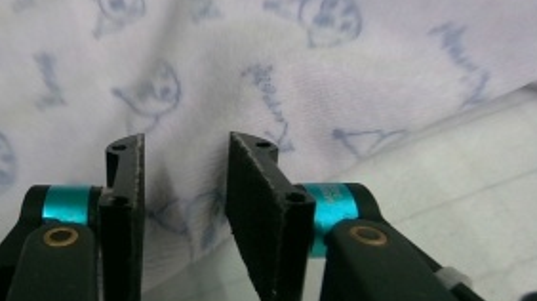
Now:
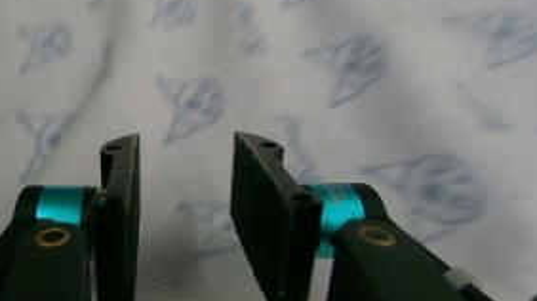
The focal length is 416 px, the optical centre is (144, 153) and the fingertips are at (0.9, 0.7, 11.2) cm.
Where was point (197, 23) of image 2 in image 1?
[149, 16]
